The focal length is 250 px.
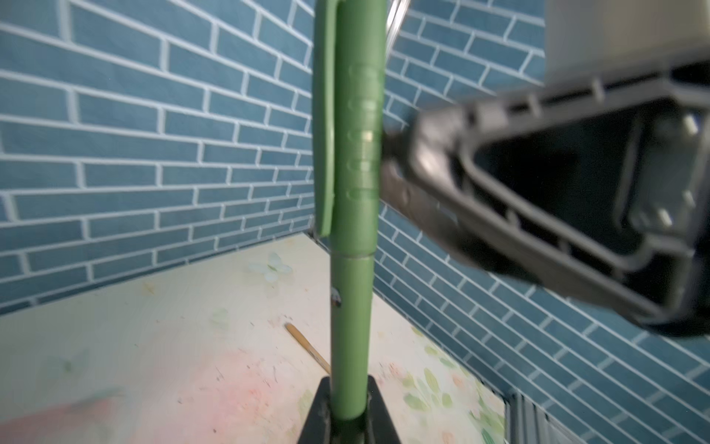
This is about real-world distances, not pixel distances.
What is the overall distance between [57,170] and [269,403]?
41.0 cm

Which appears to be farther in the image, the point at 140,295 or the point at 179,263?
the point at 179,263

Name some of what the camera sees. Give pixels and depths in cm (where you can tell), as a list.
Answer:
- worktop [154, 346]: 38.9 cm
- green pen [351, 319]

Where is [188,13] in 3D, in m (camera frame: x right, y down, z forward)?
(-0.204, -0.280, 0.325)

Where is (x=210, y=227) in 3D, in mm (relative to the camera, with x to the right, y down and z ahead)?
(-293, -32, 542)

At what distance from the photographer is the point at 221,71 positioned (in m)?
0.39

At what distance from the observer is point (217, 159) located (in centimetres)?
46.8

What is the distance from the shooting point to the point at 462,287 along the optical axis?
26.44 inches

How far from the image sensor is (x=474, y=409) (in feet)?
1.81

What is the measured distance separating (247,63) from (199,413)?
508mm

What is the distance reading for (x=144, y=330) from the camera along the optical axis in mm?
400

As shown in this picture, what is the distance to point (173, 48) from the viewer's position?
1.093 ft

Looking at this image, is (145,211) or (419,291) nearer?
(145,211)

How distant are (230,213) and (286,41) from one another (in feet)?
1.11

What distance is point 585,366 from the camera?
1.843 ft

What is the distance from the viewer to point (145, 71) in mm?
324

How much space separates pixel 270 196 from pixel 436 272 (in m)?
0.49

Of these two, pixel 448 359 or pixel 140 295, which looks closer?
pixel 140 295
